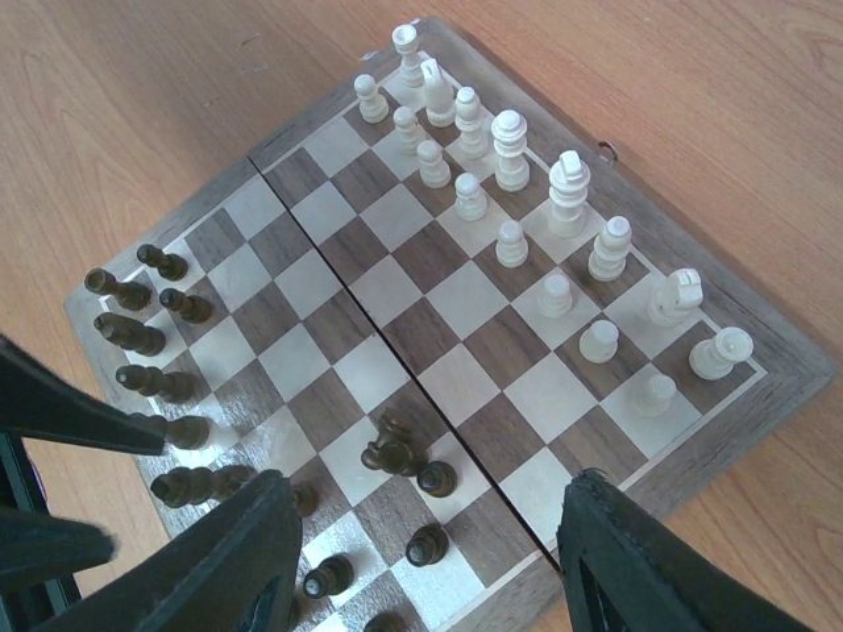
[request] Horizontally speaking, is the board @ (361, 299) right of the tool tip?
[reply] No
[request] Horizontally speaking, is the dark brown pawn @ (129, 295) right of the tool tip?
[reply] No
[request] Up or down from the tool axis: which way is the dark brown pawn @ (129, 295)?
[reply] Down
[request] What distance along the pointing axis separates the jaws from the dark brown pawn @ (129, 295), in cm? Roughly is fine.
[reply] Approx. 19cm
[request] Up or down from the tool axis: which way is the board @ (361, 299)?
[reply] Down
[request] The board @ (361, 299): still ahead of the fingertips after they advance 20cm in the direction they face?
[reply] No
